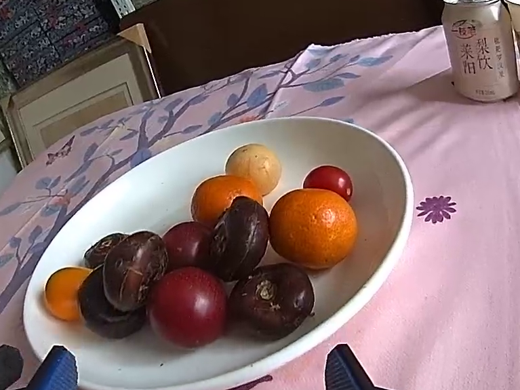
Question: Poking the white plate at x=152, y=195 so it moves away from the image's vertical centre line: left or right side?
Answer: Right.

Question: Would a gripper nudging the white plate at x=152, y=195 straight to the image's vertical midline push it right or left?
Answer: Right.

